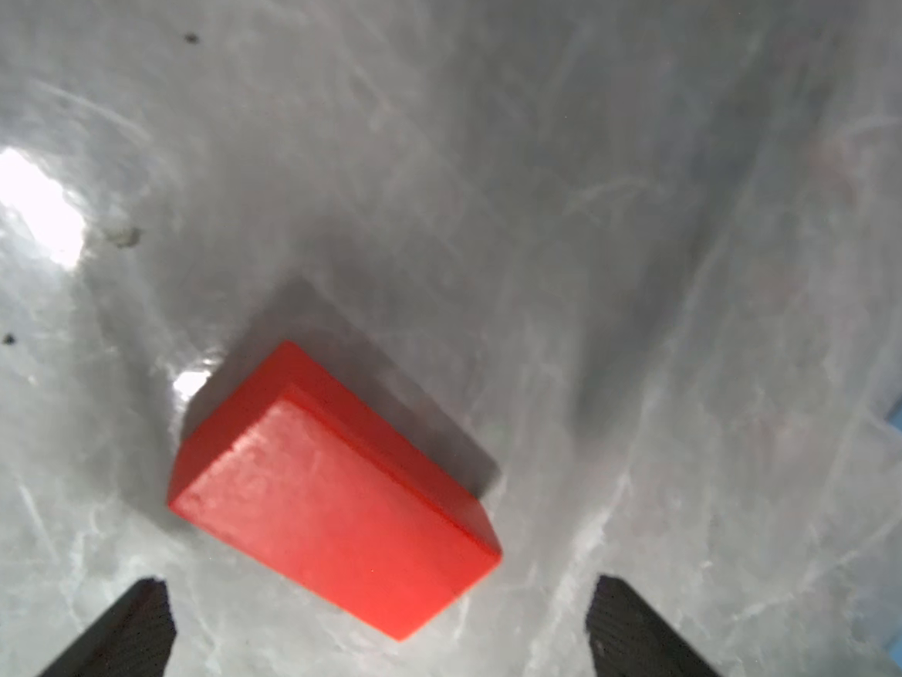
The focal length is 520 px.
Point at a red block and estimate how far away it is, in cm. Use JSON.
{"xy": [298, 476], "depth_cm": 8.8}
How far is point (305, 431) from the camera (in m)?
0.08
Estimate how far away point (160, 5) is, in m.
0.07
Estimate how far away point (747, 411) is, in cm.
12.3
